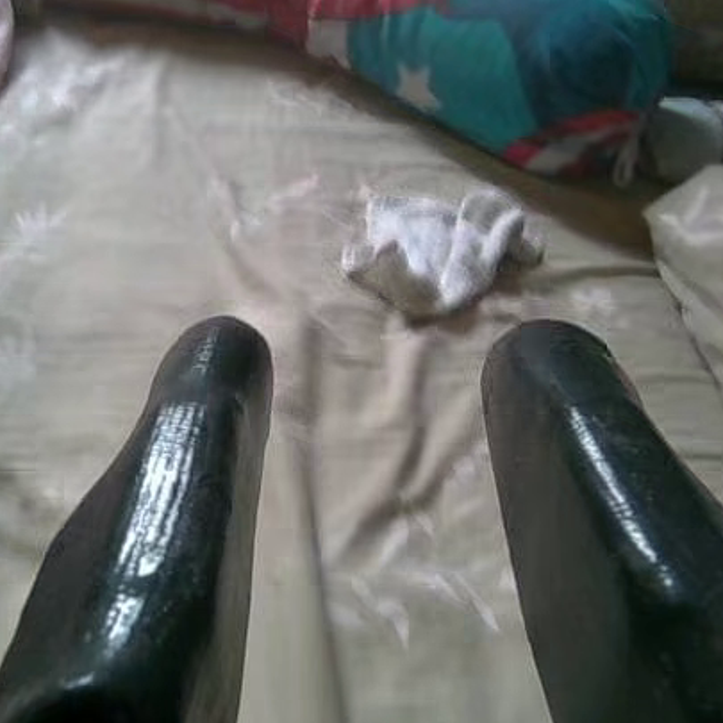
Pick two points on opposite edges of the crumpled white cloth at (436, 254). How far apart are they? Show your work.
Real size ≈ 19.2 cm
Opposite edges: (341, 259), (540, 249)
Size in pixels = √((540 − 341)² + (259 − 249)²) = 199 px
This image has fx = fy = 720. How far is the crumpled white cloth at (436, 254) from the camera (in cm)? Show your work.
Distance = focal length × real size / size in pixels = 720 × 19.2 / 199 = 69.5 cm
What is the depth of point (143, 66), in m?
0.848
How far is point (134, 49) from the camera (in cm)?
87.5
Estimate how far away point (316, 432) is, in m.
0.504
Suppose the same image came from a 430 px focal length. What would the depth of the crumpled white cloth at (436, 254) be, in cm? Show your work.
Distance = focal length × real size / size in pixels = 430 × 19.2 / 199 = 41.5 cm
